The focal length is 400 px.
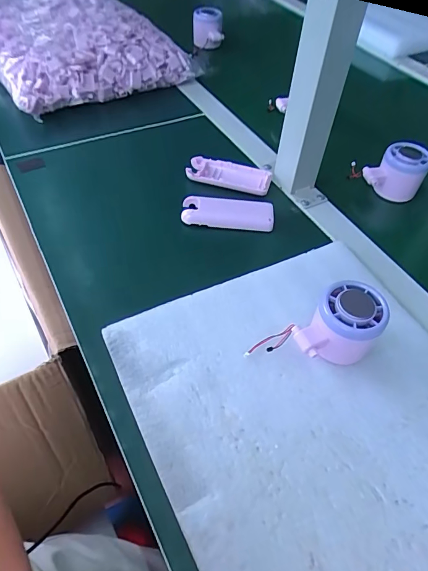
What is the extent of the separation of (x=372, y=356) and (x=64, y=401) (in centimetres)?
33.8

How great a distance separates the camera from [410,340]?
1.209 feet

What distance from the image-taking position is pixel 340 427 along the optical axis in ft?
1.029

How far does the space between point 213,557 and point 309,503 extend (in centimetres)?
7.5

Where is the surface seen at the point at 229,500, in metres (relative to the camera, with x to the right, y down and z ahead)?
(0.011, 0.152, 0.279)

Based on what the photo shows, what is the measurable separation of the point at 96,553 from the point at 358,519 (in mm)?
263

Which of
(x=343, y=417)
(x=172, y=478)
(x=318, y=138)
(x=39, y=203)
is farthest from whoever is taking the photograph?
(x=39, y=203)

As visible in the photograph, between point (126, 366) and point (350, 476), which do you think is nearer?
point (350, 476)

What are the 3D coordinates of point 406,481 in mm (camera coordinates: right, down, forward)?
(141, 144, 290)

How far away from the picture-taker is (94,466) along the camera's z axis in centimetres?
49.2

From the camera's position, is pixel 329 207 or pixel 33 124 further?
pixel 33 124

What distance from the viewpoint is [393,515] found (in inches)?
10.86

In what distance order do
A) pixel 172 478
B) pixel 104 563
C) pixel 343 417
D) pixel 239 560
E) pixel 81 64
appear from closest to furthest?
pixel 239 560 < pixel 172 478 < pixel 343 417 < pixel 104 563 < pixel 81 64

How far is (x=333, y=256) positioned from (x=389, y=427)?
0.604 feet

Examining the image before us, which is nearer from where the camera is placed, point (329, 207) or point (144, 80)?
point (329, 207)

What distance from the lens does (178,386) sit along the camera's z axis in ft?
1.086

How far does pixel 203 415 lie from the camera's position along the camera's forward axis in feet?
1.036

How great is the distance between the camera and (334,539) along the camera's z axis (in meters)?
0.266

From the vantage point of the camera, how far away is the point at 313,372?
341 mm

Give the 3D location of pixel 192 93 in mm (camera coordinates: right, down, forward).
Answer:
(-39, -340, 725)

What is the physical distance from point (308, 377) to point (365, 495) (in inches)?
3.77

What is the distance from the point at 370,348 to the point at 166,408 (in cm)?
18.7

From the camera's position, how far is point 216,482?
28.7 centimetres
